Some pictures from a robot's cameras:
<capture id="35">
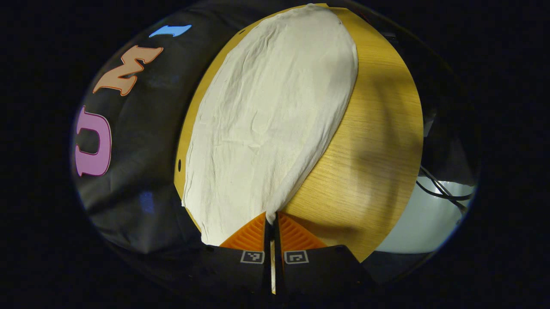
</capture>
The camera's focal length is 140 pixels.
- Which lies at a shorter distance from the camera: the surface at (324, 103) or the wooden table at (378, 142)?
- The wooden table at (378, 142) is closer to the camera.
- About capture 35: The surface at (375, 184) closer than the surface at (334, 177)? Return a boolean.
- true
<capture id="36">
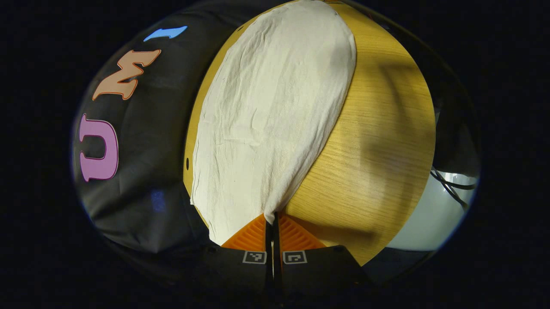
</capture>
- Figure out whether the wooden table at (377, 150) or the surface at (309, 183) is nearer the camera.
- The wooden table at (377, 150), I think.
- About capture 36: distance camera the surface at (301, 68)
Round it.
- Depth: 0.11 m.
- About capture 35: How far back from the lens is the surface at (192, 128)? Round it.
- Looks like 0.42 m.
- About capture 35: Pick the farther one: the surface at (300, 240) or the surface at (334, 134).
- The surface at (334, 134) is the more distant one.
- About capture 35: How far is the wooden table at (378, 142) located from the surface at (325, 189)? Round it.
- Straight line: 0.06 m.
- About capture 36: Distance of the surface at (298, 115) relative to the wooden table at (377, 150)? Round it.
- They're about 0.08 m apart.
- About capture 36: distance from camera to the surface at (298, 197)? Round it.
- Maybe 0.13 m.
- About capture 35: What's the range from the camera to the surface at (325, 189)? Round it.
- Approximately 0.11 m.
